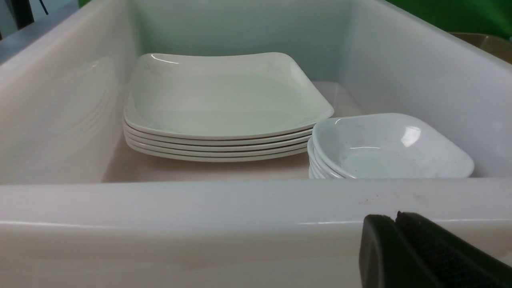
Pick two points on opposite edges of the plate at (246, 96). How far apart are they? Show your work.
Actual size ≈ 22.3 cm
Edges: (127, 97), (322, 95)
Size in pixels = √((322 - 127)² + (97 - 95)²) = 195 px
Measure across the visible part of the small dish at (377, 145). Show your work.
Actual size ≈ 11.9 cm
Edges: (314, 145), (456, 145)
Size in pixels = 456 - 314 = 142 px
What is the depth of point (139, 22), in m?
0.509
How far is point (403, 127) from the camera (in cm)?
34.5
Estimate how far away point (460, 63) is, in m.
0.322
